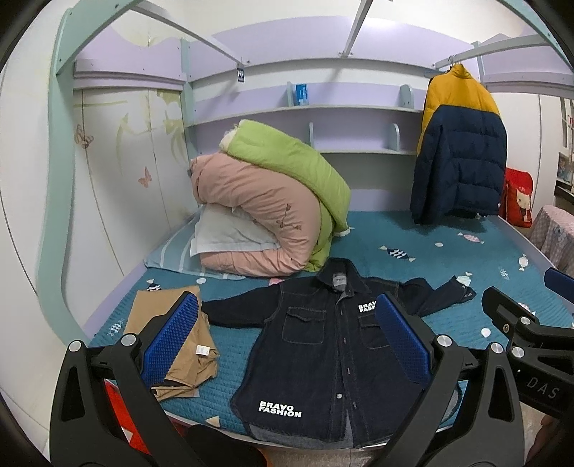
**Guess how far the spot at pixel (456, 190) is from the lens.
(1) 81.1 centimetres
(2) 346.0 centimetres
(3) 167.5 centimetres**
1

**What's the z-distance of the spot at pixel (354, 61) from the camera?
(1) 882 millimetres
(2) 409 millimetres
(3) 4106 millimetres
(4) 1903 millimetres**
1

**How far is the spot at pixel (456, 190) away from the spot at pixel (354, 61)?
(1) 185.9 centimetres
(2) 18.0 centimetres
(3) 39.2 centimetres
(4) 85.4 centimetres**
4

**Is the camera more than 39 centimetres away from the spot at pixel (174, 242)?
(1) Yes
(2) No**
1

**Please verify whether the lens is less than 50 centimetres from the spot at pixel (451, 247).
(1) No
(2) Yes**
1

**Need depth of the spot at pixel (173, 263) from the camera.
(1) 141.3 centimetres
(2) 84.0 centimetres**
2

